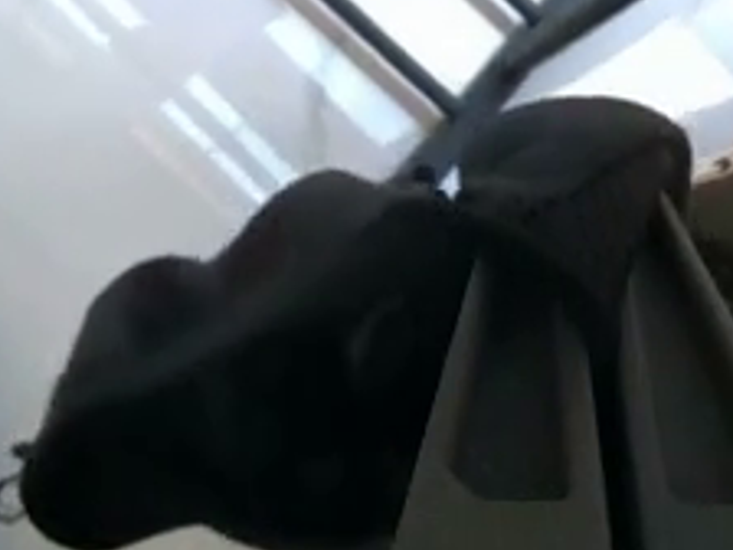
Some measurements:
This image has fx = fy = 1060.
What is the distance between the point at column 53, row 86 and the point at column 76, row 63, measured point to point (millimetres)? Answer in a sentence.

It comes to 26 mm.

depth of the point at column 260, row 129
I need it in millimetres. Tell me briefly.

About 910 mm.

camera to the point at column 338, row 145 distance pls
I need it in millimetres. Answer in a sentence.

That's 933 mm.

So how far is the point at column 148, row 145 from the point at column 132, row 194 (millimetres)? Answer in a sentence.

They're about 43 mm apart.

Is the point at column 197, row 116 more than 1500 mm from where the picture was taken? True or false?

False

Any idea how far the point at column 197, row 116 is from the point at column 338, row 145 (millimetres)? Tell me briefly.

About 123 mm apart.

